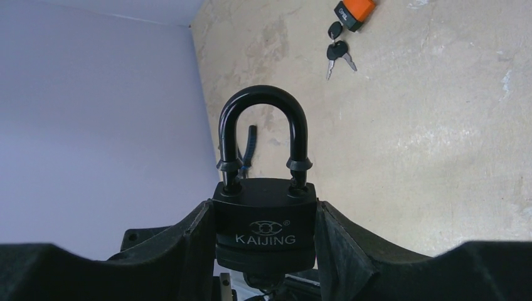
- If you spun the picture half a turn, which of the thin key at (331, 56) or the black padlock would sit lower in the frame?
- The thin key
- With only the camera's flash lighting them and equally reflective surfaces, which should I tell someone will look dimmer, the thin key at (331, 56) or the black padlock?
- The thin key
- Would the black padlock need a longer hook than the thin key at (331, 56) to pull it in to the camera?
- No
